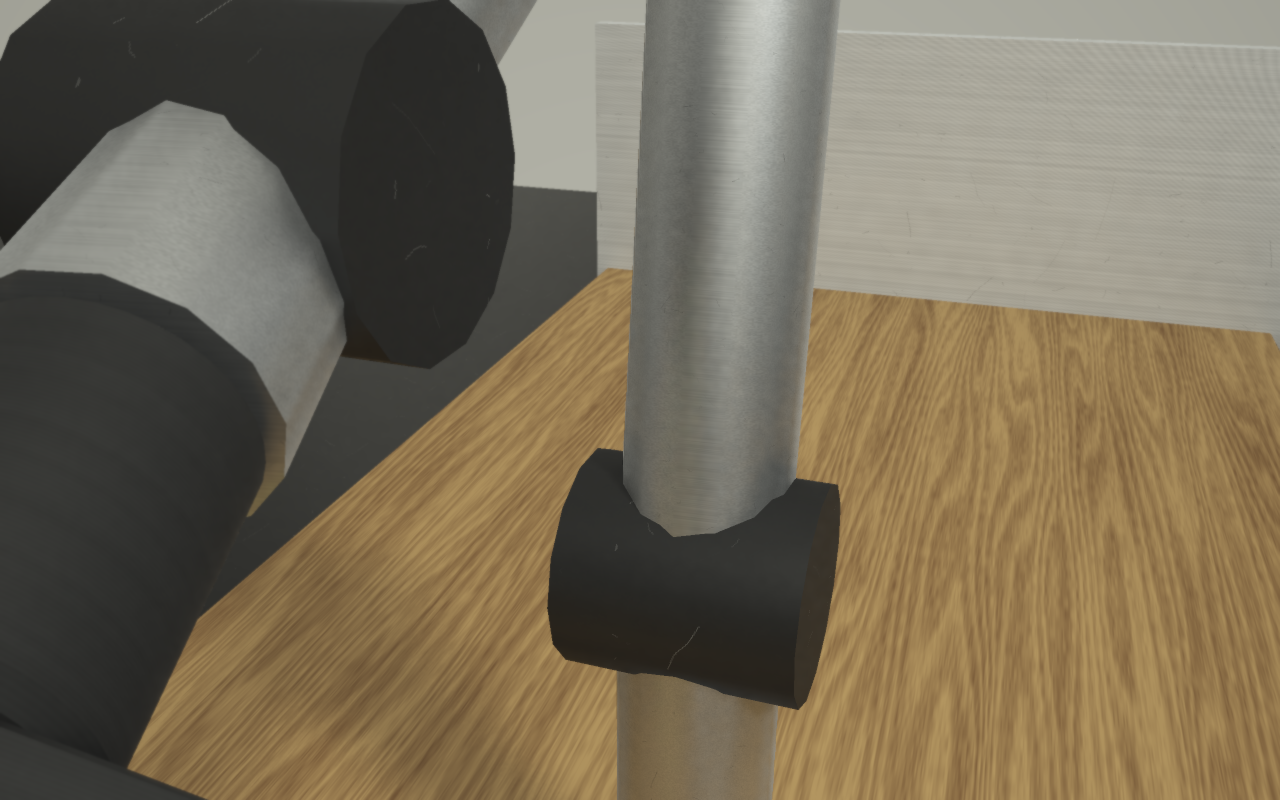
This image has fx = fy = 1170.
How far is it from the spot at pixel column 786, row 724 over to the spot at pixel column 512, row 9?
(A) 66.7 cm (B) 42.7 cm (C) 104.1 cm
Answer: B
What's the distance between the spot at pixel column 488, row 441 and the spot at pixel column 783, row 774?
(A) 58.5 cm (B) 27.0 cm (C) 39.7 cm (D) 86.1 cm
Answer: C
For this image, determine the depth of the spot at pixel column 783, row 774.
(A) 27.4 cm (B) 54.1 cm
Answer: B
Can you measure the spot at pixel column 1218, row 306 to the spot at pixel column 663, row 482?
(A) 94.1 cm (B) 66.7 cm
Answer: A
Compute the depth of the spot at pixel column 1218, row 306 in camera coordinates.
(A) 160.7 cm (B) 109.2 cm
Answer: B
